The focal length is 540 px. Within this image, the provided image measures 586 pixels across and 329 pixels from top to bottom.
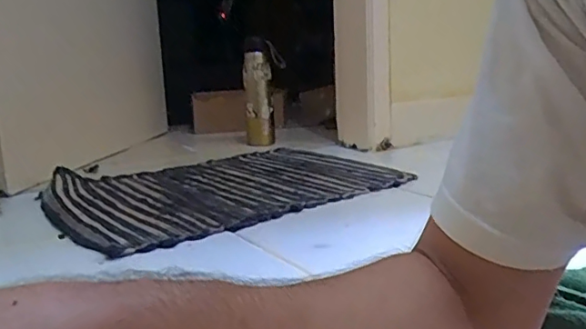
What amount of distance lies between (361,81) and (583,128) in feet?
2.933

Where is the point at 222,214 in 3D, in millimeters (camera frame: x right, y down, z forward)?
(-94, 67, 716)

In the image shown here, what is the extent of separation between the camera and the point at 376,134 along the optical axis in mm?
1135

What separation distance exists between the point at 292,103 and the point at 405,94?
2.754ft

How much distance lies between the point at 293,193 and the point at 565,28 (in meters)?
0.582

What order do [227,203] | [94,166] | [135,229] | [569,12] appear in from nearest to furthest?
1. [569,12]
2. [135,229]
3. [227,203]
4. [94,166]

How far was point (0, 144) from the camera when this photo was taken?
0.921 m

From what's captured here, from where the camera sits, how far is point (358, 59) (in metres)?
1.128

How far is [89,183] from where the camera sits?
0.909m

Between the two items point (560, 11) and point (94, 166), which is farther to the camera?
point (94, 166)

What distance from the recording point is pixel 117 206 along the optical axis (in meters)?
0.788

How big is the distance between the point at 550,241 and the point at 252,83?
3.307 feet

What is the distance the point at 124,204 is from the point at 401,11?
2.255 feet

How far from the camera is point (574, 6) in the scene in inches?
10.07

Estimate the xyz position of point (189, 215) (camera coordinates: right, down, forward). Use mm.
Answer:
(-139, 69, 728)

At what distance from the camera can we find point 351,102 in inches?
45.81

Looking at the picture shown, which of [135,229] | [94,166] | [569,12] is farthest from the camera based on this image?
[94,166]

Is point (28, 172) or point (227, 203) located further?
point (28, 172)

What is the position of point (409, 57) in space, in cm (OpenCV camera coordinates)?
(25.0, -22.8, 115.2)

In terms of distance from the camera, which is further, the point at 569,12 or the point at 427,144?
the point at 427,144

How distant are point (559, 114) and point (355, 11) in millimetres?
907

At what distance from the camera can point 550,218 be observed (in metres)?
0.268

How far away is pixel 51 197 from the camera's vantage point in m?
0.851
